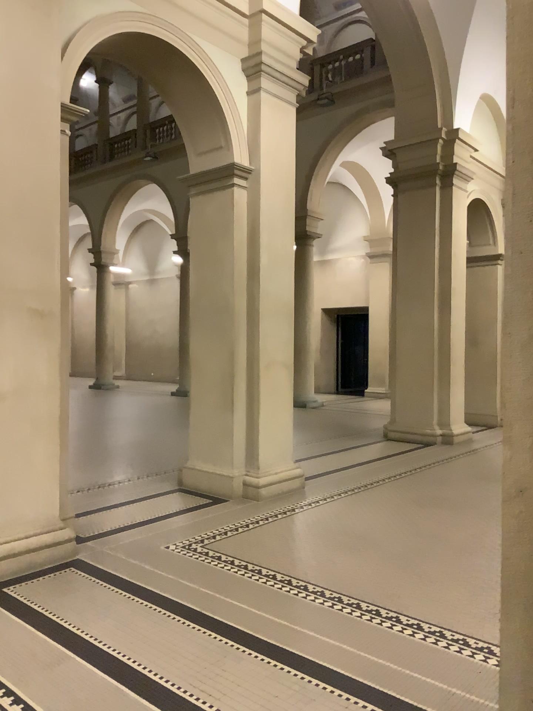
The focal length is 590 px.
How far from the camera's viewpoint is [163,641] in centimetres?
294

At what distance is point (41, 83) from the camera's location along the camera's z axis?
3.99 metres

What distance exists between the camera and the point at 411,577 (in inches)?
147

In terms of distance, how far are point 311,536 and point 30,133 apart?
3.48 metres

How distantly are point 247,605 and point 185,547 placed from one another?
1034mm

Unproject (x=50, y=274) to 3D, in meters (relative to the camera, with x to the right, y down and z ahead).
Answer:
(-1.45, -0.49, 3.98)

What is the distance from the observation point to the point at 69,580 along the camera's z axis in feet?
12.0

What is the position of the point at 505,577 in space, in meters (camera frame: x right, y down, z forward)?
(0.65, 0.62, 1.60)

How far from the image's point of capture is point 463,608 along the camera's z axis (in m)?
3.28

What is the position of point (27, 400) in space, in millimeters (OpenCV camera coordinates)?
(-1574, 346, 3920)

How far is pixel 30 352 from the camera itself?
12.9 feet

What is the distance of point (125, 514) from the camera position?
4949 mm

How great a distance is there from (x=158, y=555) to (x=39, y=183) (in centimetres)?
266

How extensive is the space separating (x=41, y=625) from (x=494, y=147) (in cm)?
308

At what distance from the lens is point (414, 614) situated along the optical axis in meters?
3.22

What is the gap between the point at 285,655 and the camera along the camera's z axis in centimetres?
281
